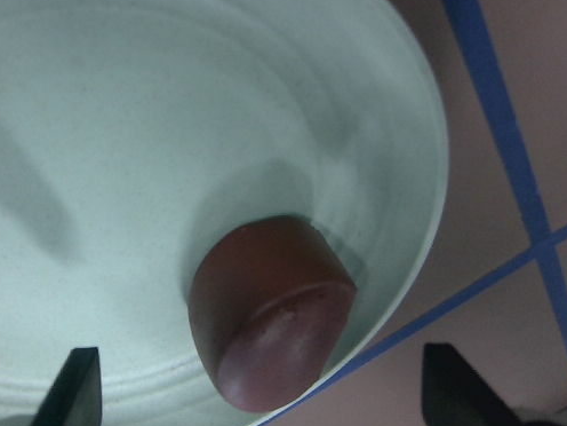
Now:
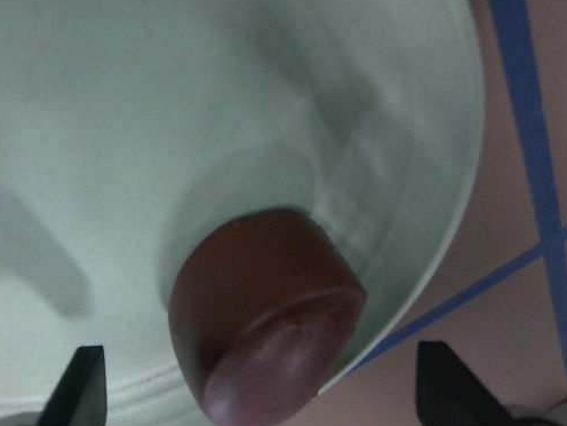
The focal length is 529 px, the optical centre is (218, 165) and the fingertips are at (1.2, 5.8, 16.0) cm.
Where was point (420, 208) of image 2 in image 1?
[403, 215]
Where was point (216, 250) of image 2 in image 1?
[227, 251]
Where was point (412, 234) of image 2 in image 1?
[398, 237]
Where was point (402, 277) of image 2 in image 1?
[393, 275]
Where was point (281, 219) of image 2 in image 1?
[282, 224]
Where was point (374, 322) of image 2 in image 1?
[370, 314]
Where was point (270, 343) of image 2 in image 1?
[272, 328]
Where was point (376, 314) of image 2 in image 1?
[372, 307]
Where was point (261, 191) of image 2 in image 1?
[265, 201]
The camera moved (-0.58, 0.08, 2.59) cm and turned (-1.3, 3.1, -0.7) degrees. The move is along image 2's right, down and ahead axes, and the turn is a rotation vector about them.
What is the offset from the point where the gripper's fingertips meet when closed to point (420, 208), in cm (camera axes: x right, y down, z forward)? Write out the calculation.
Match in image 1: (403, 215)
Lens distortion: small
Without the rotation = (403, 215) rotated by (1.3, -3.1, 0.7) degrees = (371, 204)
Disparity in x = 371 - 420 = -49 px
Pixels from centre = 371 - 218 = 153 px
Depth = (focal length × move right - pixels from centre × move ahead) / disparity = (529 × (-0.58) - 153 × 2.59) / (-49) = (-306.82 - 396.27) / (-49) = -703.09 / (-49) = 14.3 cm
Right of the camera = (x - centre x) × depth / focal length = (420 - 218) × 14.3 / 529 = 5.5 cm
Down from the camera = (y - centre y) × depth / focal length = (208 - 165) × 14.3 / 529 = 1.2 cm
Offset = (right, down, depth) - fingertips = (5.5, 1.2, 14.3) - (1.2, 5.8, 16.0) = (4.3, -4.6, -1.7) cm
Between the fingers? no
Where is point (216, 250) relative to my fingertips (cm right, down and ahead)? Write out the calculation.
Match in image 1: (227, 251)
Lens distortion: small
Without the rotation = (227, 251) rotated by (1.3, -3.1, 0.7) degrees = (197, 239)
Disparity in x = 197 - 216 = -19 px
Pixels from centre = 197 - 218 = -21 px
Depth = (focal length × move right - pixels from centre × move ahead) / disparity = (529 × (-0.58) - (-21) × 2.59) / (-19) = (-306.82 - (-54.39)) / (-19) = -252.43 / (-19) = 13.3 cm
Right of the camera = (x - centre x) × depth / focal length = (216 - 218) × 13.3 / 529 = -0.1 cm
Down from the camera = (y - centre y) × depth / focal length = (250 - 165) × 13.3 / 529 = 2.1 cm
Offset = (right, down, depth) - fingertips = (-0.1, 2.1, 13.3) - (1.2, 5.8, 16.0) = (-1.3, -3.7, -2.7) cm
Between the fingers? no
